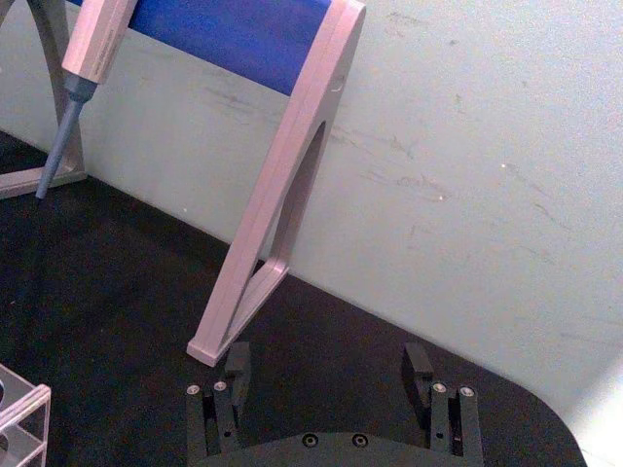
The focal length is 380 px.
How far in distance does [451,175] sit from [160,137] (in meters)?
0.324

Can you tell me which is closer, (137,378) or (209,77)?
(137,378)

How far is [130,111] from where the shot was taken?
0.443 m

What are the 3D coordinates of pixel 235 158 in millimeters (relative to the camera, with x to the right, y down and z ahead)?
(-82, -84, 426)

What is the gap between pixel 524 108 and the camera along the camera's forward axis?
1.098ft

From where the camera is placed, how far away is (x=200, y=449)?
11.5 cm

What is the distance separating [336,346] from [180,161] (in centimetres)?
27.3

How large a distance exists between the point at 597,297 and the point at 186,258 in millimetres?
414

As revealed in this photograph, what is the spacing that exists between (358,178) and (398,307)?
153mm

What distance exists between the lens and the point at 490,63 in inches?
12.99

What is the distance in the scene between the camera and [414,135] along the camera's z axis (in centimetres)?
36.7

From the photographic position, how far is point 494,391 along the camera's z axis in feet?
1.273

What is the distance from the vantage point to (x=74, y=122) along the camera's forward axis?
0.281m

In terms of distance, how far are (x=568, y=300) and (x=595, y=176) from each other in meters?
0.125

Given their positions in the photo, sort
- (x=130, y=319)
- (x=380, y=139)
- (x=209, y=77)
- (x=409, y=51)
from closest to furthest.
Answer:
(x=130, y=319) → (x=409, y=51) → (x=380, y=139) → (x=209, y=77)

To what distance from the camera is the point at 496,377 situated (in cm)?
41.0

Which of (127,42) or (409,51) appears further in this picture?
(127,42)

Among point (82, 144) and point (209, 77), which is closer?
point (209, 77)

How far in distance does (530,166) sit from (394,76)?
0.491 feet

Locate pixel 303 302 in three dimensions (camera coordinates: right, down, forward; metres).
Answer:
(-0.006, 0.072, 0.407)

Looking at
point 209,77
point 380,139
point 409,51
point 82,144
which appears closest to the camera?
point 409,51

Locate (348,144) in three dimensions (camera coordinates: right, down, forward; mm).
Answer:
(40, -90, 387)

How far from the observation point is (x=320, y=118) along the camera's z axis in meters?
0.267
